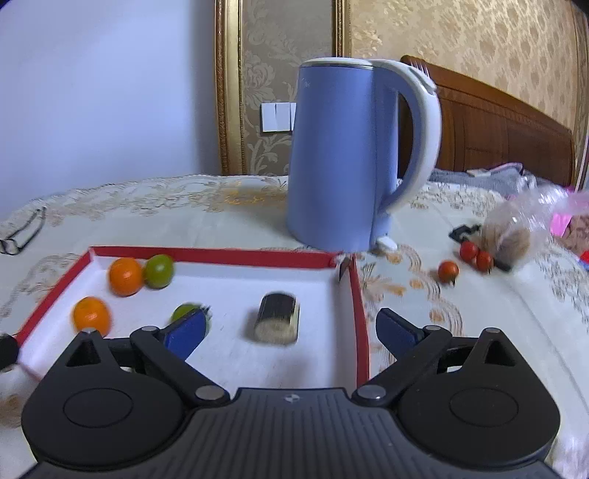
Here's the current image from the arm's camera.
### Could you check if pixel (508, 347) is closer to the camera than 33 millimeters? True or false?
False

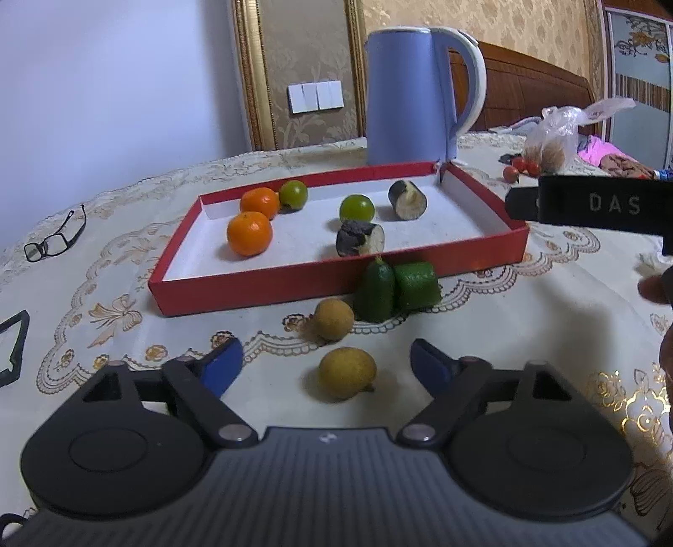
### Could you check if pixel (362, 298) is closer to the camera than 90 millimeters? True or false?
False

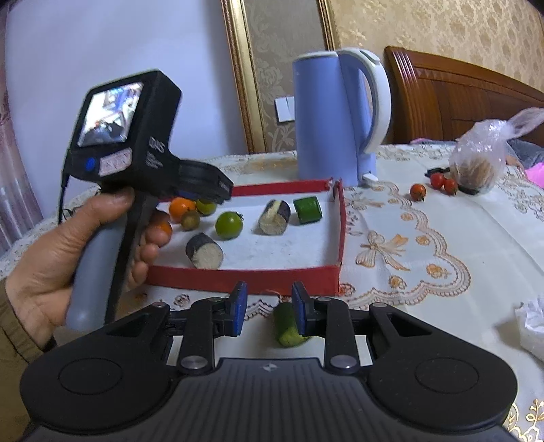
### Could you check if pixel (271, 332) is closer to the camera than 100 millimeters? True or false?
False

